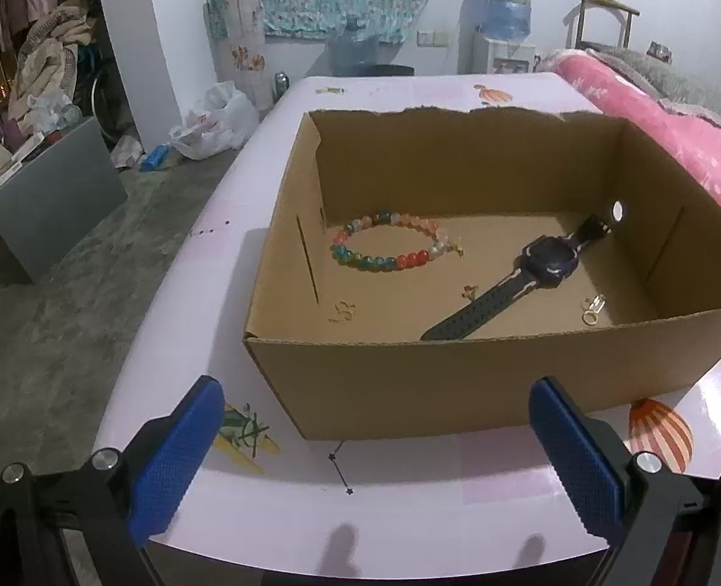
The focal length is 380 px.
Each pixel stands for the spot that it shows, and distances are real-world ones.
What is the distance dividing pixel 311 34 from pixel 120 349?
170.1 centimetres

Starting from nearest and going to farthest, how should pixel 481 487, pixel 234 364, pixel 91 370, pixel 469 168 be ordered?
1. pixel 481 487
2. pixel 234 364
3. pixel 469 168
4. pixel 91 370

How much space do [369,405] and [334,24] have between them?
1.990m

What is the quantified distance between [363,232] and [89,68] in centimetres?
188.5

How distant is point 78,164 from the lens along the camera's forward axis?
40.43 inches

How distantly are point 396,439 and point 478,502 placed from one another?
6.2 cm

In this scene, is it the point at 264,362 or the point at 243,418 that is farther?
the point at 243,418

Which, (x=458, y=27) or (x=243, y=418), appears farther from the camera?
(x=458, y=27)

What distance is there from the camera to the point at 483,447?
7.94 inches

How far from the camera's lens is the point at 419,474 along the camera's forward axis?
0.196 m

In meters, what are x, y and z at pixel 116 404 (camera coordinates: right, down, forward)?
(-0.186, 0.086, 0.236)

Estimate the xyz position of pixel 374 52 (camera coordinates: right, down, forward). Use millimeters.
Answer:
(59, -1197, 1613)

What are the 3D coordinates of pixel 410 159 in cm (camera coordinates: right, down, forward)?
(4.1, -11.0, 29.8)

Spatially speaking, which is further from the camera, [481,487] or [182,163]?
[182,163]

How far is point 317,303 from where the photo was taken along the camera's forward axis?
27.0 cm

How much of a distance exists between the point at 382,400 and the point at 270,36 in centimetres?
205.7

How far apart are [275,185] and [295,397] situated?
0.292m

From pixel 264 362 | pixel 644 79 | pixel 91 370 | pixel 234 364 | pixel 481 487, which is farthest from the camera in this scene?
pixel 91 370

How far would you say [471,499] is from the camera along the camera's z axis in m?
0.183

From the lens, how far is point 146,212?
1.232 meters

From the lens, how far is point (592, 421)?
0.079 meters

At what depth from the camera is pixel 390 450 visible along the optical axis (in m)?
0.207

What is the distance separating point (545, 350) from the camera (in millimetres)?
135
